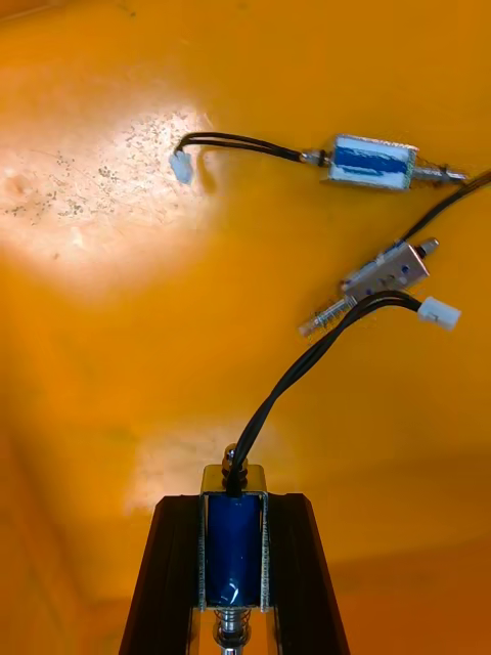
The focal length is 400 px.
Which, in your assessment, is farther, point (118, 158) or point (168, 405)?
point (168, 405)

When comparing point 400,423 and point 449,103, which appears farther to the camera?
point 400,423

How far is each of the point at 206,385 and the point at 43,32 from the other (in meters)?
0.150

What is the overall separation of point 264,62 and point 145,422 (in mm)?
156

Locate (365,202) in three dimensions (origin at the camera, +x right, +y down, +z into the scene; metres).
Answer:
(0.051, -0.045, 0.157)

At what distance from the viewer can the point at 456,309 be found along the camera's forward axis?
16.7cm

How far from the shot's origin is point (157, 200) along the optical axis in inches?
6.26

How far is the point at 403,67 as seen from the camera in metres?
0.144

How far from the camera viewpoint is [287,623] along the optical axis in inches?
2.59

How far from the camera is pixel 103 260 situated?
166 mm

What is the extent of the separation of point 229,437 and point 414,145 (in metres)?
0.145

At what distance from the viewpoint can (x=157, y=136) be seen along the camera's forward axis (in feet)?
0.500

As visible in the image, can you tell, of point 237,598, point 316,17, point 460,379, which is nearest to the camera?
point 237,598

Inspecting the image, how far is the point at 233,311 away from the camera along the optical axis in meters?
0.171

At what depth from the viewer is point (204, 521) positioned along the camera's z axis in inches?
3.60

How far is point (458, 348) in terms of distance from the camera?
172 mm

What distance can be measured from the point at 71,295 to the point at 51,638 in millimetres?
169

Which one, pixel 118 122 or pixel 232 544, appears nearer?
pixel 232 544

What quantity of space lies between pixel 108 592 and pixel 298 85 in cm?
26.1

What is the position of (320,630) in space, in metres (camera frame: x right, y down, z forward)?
(0.014, 0.051, 0.064)

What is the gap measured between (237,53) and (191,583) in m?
0.162

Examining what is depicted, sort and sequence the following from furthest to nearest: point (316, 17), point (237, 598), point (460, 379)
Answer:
point (460, 379)
point (316, 17)
point (237, 598)

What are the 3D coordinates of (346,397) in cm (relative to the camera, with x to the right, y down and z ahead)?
(5.0, 3.6, 18.0)
